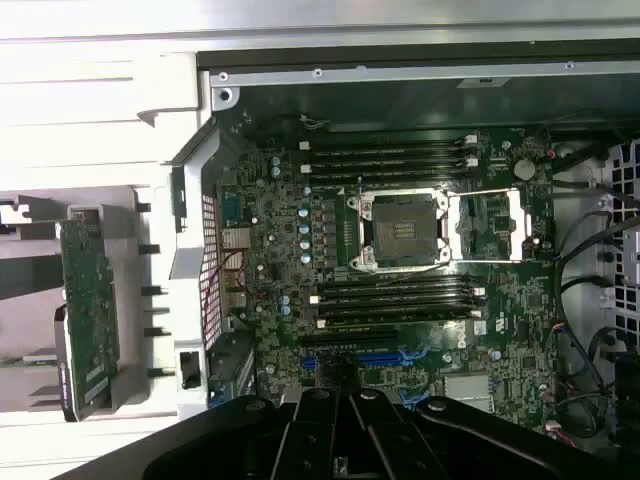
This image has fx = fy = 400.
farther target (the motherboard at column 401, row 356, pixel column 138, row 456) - The motherboard at column 401, row 356.
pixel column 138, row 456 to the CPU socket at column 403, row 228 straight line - 30.9 cm.
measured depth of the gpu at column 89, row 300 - 31.5 cm.
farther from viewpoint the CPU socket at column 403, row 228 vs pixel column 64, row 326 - The CPU socket at column 403, row 228.
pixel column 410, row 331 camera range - 36.4 cm.
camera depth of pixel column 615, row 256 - 37.1 cm.
